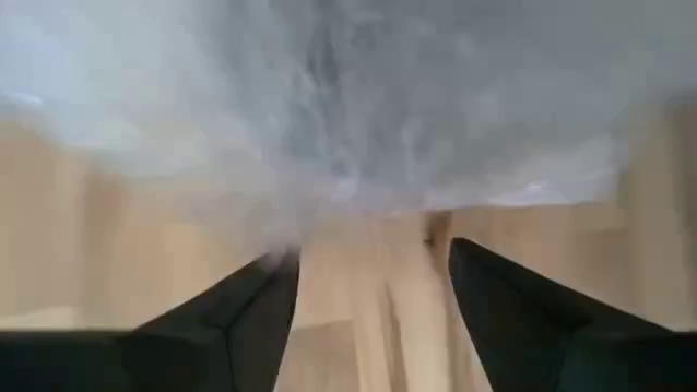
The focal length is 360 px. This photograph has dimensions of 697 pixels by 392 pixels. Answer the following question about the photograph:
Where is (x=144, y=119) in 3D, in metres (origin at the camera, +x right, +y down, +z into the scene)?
(-0.108, -0.040, 0.186)

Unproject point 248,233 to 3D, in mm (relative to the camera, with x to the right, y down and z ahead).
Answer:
(-53, 20, 188)

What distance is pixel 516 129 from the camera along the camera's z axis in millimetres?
217

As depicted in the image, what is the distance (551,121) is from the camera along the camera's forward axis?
220 mm

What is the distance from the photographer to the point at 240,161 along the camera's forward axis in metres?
0.192

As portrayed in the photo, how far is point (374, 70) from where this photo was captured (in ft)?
0.654

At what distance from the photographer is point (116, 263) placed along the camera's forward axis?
175mm

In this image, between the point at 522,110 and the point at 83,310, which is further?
the point at 522,110

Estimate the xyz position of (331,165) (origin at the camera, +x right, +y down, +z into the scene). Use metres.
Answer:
(-0.009, -0.017, 0.196)

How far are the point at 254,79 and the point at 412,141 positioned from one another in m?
0.095

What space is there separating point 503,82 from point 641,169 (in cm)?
10.9

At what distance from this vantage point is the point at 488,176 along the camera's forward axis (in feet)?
0.690

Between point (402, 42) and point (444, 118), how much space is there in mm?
50

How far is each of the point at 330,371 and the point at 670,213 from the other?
23.8 centimetres

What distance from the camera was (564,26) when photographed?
0.214 m

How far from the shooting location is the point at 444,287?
0.202m

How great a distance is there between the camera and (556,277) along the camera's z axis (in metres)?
0.215

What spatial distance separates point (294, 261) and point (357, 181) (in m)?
0.111

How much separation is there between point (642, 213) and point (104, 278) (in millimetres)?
316
